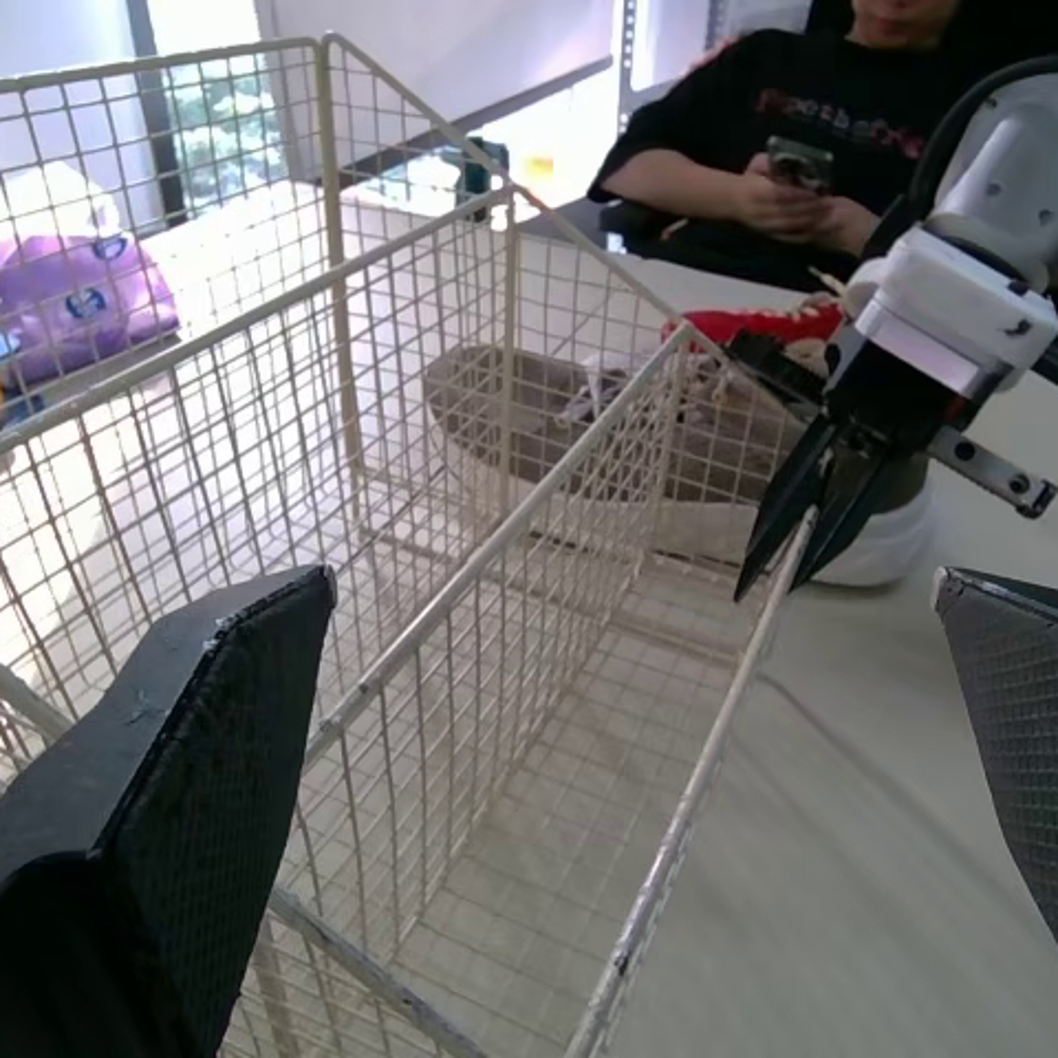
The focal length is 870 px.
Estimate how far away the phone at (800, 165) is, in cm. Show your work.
Actual size: about 7.3 cm
Endpoints: (768, 156), (831, 175)
Size in pixels = sqrt((831 - 768)^2 + (175 - 156)^2) = 66 px
Distance = focal length * actual size / size in pixels = 870 * 7.3 / 66 = 96.2 cm
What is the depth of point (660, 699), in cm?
36.9
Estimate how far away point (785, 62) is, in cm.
117.6
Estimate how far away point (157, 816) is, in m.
0.060
